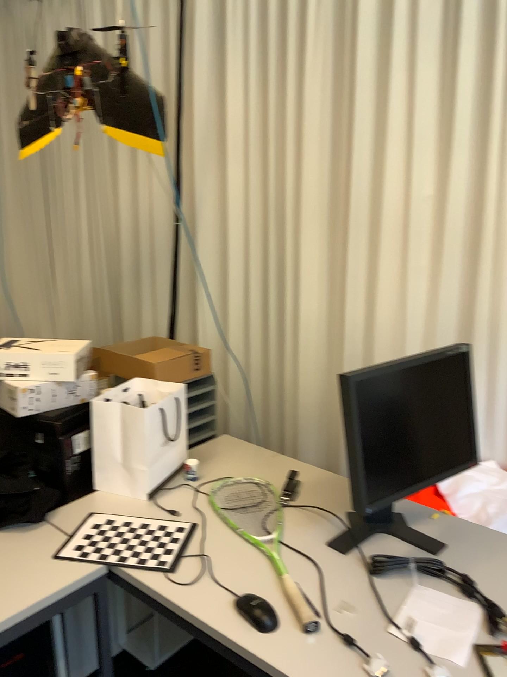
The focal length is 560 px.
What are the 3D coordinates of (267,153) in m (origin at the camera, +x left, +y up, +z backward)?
(-0.05, 0.68, -2.17)

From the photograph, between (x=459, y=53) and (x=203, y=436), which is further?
(x=203, y=436)

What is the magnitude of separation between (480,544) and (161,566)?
0.86 metres

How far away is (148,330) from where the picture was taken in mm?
2748

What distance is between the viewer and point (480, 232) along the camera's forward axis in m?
1.77

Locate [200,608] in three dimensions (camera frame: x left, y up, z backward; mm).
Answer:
(115, -616, -1250)

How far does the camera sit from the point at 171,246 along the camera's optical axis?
2.57 metres

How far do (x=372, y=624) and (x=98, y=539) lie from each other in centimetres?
73

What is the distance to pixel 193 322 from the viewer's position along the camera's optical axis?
2559 mm

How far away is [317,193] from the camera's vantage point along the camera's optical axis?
6.74 feet

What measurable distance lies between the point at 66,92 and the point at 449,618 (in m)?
1.84

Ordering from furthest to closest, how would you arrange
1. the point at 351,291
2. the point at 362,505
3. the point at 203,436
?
the point at 203,436 → the point at 351,291 → the point at 362,505

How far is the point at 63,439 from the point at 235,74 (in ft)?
4.94

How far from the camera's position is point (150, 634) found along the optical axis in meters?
2.01

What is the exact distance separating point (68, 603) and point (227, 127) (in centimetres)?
177

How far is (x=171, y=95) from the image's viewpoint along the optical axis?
2.41 metres

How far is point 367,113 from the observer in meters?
1.88

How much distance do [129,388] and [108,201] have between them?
127cm

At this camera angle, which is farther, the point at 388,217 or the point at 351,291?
the point at 351,291

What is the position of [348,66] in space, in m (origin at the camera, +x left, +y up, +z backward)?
(-0.32, 0.89, -1.89)

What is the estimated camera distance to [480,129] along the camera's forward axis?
1.70 metres

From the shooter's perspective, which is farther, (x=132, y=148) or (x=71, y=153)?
(x=71, y=153)

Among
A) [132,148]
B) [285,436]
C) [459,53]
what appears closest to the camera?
[459,53]
